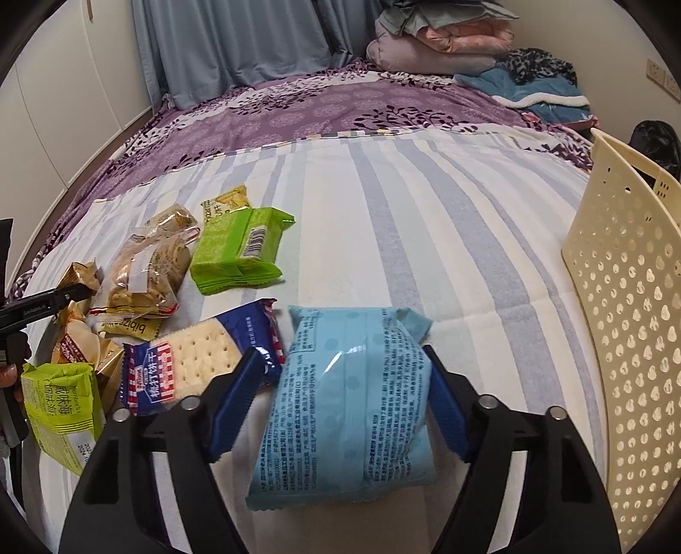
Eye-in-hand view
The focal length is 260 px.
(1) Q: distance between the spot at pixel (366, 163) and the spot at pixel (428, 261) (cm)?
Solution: Approx. 16.7 cm.
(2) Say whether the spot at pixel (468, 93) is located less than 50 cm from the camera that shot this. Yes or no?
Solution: No.
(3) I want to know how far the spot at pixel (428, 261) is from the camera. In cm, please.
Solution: Approx. 17.1 cm.
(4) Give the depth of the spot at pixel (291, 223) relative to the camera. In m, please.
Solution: Approx. 0.214 m.
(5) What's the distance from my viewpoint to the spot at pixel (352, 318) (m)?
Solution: Approx. 0.108 m.
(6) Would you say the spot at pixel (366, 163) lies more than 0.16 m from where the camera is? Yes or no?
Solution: Yes.
